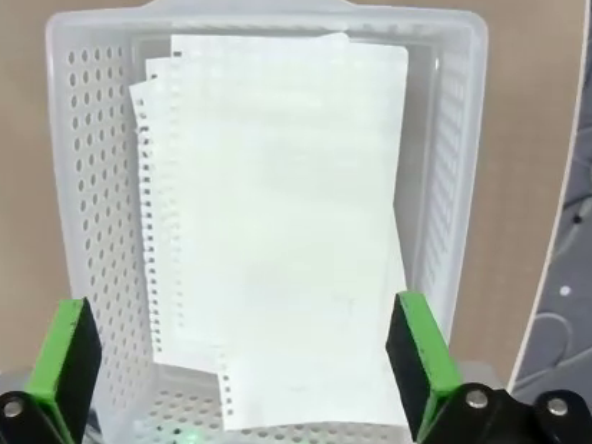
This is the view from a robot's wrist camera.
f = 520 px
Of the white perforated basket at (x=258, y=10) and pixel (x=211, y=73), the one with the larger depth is pixel (x=211, y=73).
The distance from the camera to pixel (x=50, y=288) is 38.6 cm.
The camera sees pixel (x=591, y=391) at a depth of 130.5 cm.
